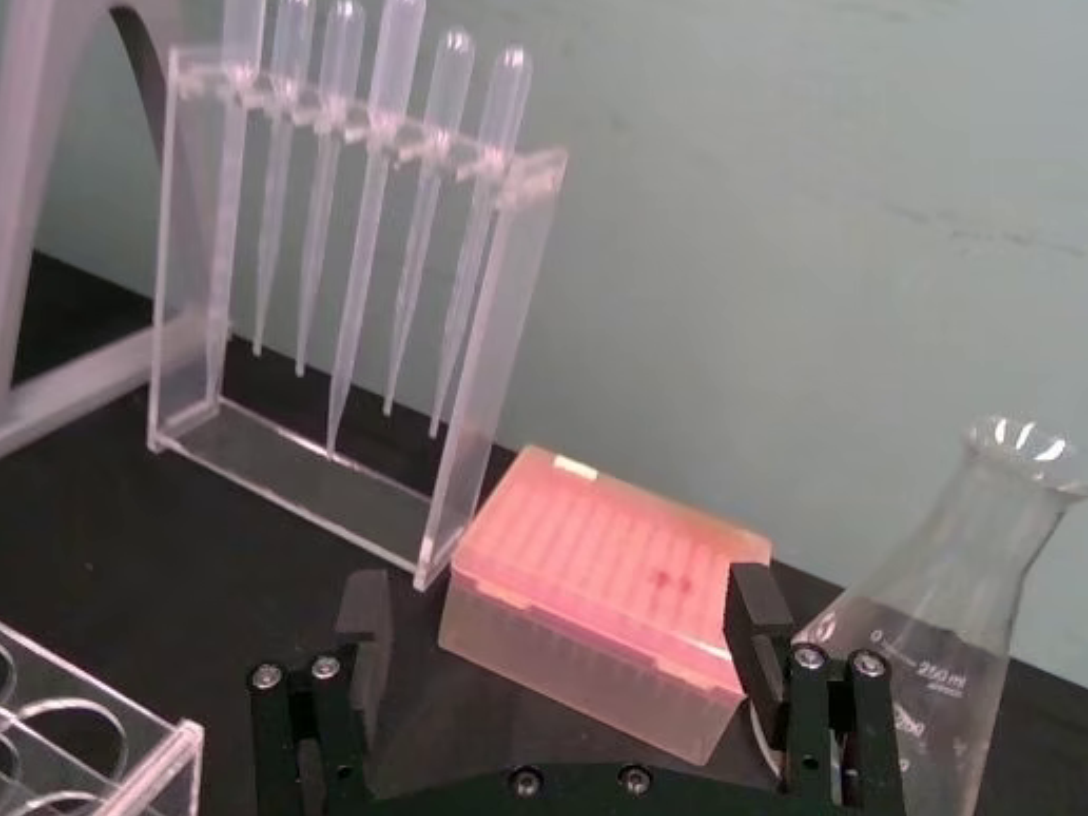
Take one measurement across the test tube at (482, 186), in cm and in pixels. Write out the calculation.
Actual size: about 13.2 cm
Edge pixels: (438, 367), (518, 46)
Apparent size = sqrt((518 - 438)^2 + (367 - 46)^2) = 331 px
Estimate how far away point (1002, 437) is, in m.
0.278
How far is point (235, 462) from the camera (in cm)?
39.9
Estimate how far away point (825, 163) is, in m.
0.629
